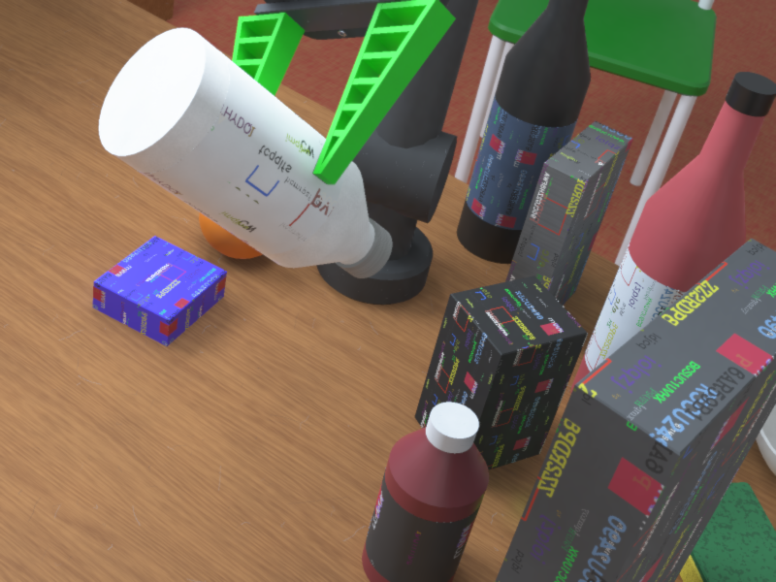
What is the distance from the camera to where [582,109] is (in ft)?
9.70

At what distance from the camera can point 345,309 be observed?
3.149 feet

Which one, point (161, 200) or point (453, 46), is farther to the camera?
point (161, 200)

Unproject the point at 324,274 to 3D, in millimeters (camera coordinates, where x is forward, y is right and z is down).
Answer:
(976, -55, -15)

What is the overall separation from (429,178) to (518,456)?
9.00 inches

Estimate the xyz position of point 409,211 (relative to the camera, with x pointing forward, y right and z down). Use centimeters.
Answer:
(92.0, 1.8, -6.5)

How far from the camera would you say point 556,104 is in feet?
3.12

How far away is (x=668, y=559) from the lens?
66.4 cm

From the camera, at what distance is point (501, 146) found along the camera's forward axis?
987 mm

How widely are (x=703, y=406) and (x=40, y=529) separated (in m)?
0.44

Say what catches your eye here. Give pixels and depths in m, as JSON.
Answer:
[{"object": "bottle", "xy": [238, 156], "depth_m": 0.488}]

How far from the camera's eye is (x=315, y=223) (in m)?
0.53

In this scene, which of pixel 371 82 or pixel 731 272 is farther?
pixel 731 272

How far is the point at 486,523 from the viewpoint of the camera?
806 mm

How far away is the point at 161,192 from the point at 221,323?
18.6cm

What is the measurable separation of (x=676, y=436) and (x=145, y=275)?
0.53m

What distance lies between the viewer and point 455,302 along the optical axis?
0.79 metres

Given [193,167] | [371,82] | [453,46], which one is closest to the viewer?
[193,167]
